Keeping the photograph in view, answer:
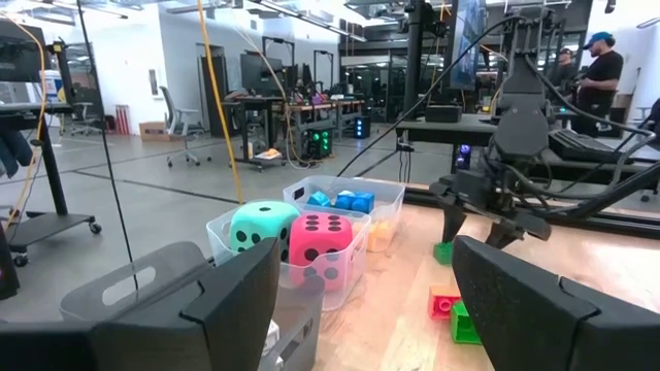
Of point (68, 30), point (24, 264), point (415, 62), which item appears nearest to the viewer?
point (415, 62)

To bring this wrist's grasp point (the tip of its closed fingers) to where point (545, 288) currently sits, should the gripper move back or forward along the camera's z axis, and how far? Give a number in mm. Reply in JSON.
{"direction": "back", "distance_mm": 41}

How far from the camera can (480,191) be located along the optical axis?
47.0 centimetres

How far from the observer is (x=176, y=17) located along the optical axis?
17.777ft

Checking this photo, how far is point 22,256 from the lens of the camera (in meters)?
2.039

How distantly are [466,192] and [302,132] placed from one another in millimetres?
4056

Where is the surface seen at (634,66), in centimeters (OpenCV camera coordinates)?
(372.8, -151.3, 408.3)

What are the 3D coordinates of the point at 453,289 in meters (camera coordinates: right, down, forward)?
(0.158, 0.132, 0.437)

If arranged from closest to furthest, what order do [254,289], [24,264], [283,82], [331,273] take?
[254,289], [331,273], [24,264], [283,82]

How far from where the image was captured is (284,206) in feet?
1.667

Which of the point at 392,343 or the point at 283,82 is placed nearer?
the point at 392,343

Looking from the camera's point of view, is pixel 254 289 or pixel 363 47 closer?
pixel 254 289

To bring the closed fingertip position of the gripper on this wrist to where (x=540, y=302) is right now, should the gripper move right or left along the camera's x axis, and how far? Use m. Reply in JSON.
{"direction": "right", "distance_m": 0.032}

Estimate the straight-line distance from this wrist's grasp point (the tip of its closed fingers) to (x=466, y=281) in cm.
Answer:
3.3

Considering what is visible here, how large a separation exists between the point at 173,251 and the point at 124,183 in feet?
12.474

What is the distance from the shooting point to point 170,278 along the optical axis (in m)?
0.376

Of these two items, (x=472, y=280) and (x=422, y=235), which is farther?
(x=422, y=235)

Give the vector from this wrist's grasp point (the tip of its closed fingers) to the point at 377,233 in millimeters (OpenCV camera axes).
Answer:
(61, 51, 414)

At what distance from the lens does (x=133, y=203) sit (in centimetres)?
299.7

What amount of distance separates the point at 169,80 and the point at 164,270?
5.948 m

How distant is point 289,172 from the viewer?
13.054 feet

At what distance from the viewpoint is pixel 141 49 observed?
5.423m

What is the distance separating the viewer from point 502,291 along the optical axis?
7.9 cm

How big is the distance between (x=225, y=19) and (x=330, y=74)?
1.914m

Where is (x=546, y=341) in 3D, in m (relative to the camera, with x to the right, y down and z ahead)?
(0.042, 0.030, 0.066)

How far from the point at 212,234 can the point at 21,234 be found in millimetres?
2568

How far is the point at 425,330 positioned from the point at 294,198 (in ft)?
1.131
